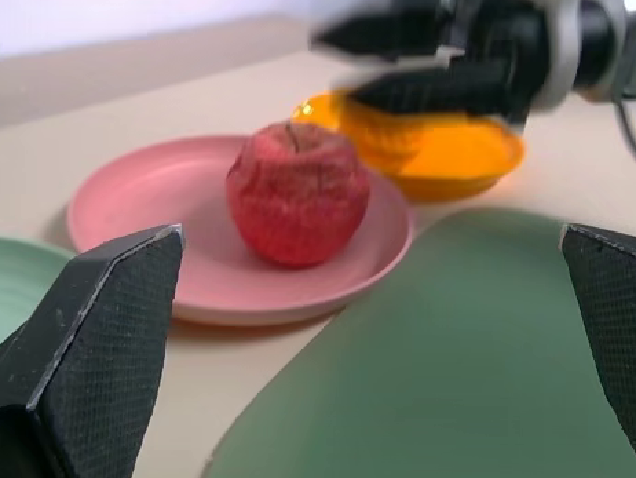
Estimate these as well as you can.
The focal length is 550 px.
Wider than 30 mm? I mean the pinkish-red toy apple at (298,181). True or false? true
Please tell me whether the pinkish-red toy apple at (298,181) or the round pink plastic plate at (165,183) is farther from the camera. round pink plastic plate
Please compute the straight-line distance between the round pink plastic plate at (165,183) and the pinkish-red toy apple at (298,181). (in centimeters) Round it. 13
